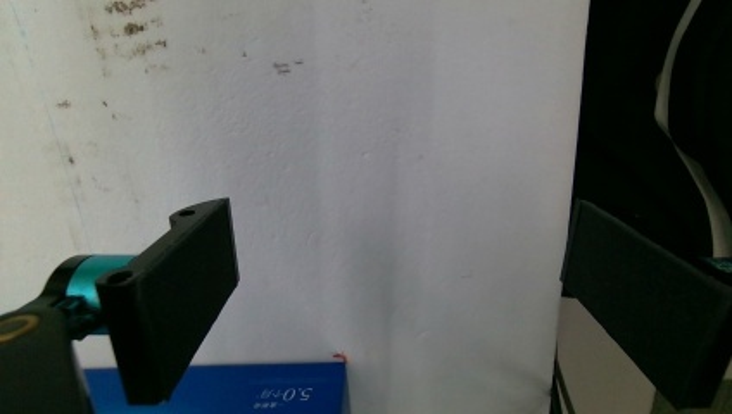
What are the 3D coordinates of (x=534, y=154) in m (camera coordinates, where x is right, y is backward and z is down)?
(0.097, -0.217, -0.031)

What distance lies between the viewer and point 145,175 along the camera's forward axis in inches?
8.71

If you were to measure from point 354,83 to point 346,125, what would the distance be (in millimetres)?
23

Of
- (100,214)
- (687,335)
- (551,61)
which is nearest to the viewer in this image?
(687,335)

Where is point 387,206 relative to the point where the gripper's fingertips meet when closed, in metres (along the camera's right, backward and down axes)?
(0.003, -0.112, -0.008)

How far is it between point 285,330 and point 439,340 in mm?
104

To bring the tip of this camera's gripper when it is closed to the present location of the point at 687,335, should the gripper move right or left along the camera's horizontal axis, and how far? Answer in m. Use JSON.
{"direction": "right", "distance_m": 0.050}

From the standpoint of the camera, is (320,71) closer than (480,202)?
Yes

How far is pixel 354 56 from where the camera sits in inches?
7.95

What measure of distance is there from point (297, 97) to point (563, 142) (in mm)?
154

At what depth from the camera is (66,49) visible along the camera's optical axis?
0.661 ft

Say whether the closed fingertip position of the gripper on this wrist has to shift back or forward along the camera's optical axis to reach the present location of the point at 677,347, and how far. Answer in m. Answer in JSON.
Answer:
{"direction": "back", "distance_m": 0.042}

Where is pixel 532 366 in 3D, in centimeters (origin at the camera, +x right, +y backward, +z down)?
(11.5, -25.9, 11.1)

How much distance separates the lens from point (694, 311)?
0.220 ft

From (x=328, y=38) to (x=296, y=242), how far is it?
11.9cm

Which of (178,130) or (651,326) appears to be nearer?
(651,326)

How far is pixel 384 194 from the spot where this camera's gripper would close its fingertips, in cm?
11.1

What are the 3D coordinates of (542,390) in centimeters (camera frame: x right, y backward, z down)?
(12.6, -26.4, 13.1)

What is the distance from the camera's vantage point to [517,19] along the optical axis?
0.196 m

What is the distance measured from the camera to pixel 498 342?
0.830 feet

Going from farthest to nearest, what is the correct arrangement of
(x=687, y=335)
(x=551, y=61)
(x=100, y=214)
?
(x=100, y=214)
(x=551, y=61)
(x=687, y=335)

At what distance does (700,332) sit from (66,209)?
29.3 centimetres

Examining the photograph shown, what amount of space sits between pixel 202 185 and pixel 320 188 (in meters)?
0.070

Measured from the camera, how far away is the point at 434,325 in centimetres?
24.9

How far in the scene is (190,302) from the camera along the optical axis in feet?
0.250

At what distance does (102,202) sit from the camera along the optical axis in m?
0.226

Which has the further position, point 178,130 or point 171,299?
point 178,130
